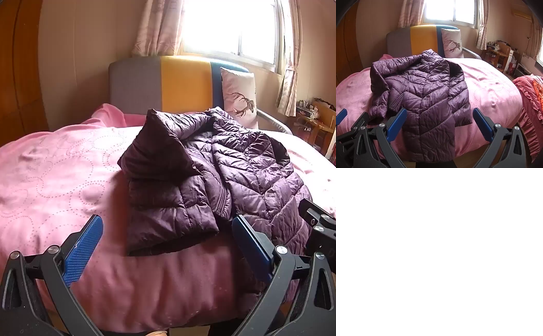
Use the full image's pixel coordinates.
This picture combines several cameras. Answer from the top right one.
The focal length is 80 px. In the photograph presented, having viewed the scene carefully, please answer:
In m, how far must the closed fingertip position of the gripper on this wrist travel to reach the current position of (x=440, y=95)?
0.082

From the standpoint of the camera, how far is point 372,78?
0.201 metres

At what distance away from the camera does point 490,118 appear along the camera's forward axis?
8.46 inches

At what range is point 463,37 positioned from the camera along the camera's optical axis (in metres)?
1.343

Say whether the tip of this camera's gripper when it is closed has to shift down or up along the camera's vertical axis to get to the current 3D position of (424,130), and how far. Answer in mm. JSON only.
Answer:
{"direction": "down", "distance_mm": 57}

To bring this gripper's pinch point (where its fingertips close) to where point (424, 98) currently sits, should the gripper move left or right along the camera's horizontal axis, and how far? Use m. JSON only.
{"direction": "left", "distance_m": 0.039}

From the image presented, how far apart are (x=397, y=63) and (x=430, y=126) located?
1.005 feet

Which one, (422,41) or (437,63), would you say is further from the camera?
(422,41)

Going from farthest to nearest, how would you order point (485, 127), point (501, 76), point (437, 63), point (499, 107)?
point (501, 76)
point (437, 63)
point (499, 107)
point (485, 127)

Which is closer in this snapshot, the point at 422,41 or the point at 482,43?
the point at 422,41

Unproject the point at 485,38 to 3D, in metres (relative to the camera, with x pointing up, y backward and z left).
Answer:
(1.011, -1.237, -0.984)

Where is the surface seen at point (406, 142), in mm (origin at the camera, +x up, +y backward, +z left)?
(-135, -148, 79)

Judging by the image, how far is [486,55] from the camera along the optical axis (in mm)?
1585

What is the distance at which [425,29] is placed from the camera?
0.935 meters

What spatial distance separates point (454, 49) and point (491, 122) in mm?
1128

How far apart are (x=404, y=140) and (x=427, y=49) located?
114.0 centimetres

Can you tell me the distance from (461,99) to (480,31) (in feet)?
5.786

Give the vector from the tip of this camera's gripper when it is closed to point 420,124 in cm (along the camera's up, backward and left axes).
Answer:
(-4.6, -2.9, 4.2)

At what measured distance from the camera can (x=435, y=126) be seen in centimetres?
15.8

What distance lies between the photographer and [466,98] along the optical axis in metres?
0.218

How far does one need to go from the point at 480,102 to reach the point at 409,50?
3.588 ft

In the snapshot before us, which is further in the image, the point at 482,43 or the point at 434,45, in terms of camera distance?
the point at 482,43

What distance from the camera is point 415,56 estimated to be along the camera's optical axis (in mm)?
429

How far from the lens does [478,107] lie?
0.787 feet

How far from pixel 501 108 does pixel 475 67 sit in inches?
12.68

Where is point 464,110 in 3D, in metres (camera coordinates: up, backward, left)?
(-0.061, -0.193, -0.066)

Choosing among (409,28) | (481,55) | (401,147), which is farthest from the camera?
(481,55)
